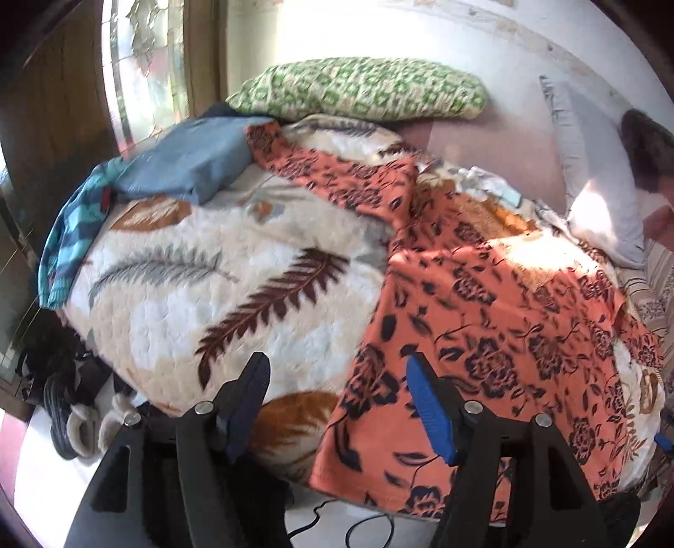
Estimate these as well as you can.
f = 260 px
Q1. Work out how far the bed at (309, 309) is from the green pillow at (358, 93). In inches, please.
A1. 21.6

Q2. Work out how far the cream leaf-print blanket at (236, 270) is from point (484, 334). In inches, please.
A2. 11.8

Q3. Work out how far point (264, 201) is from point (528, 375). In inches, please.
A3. 17.4

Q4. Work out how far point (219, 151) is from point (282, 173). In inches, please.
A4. 5.0

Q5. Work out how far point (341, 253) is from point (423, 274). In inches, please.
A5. 4.2

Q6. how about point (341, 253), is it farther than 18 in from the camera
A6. no

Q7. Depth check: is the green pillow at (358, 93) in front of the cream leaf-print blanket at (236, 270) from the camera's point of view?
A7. no

